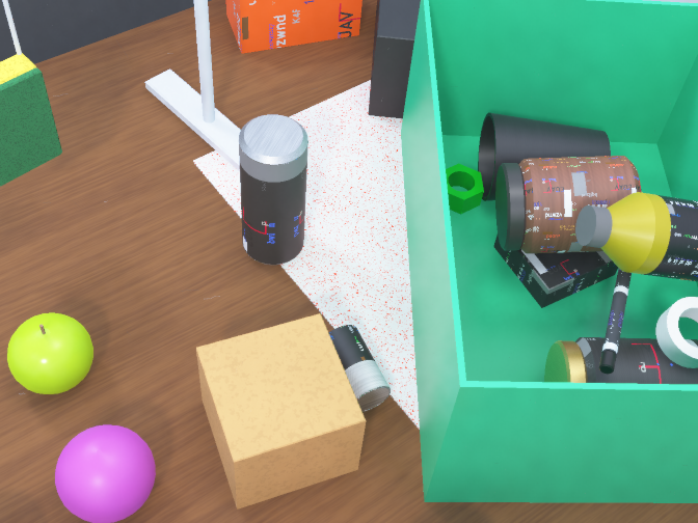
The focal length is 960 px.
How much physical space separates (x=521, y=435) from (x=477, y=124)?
0.39 meters

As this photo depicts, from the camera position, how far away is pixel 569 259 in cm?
81.4

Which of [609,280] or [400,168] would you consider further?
[400,168]

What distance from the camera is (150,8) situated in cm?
122.2

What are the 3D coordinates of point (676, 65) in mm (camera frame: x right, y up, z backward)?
(298, 178, -865)

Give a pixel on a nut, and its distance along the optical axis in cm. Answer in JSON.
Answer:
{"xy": [466, 182], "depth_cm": 88.6}

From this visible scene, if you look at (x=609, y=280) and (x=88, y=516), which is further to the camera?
(x=609, y=280)

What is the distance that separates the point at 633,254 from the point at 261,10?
1.519ft

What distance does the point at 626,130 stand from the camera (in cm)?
93.1

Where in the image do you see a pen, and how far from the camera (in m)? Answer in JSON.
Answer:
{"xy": [615, 323], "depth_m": 0.692}

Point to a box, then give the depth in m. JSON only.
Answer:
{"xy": [280, 409], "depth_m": 0.659}

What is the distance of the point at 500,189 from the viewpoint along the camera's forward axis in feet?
2.62

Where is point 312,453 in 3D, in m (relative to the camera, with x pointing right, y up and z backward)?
(-0.025, -0.134, -0.669)

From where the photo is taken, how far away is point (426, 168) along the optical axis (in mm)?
746

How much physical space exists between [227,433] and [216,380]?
0.04 meters

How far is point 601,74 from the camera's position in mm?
873

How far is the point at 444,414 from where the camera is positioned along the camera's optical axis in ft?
2.06

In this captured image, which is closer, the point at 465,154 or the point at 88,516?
the point at 88,516

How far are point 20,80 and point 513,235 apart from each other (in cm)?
38.8

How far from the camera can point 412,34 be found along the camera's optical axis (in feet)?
2.86
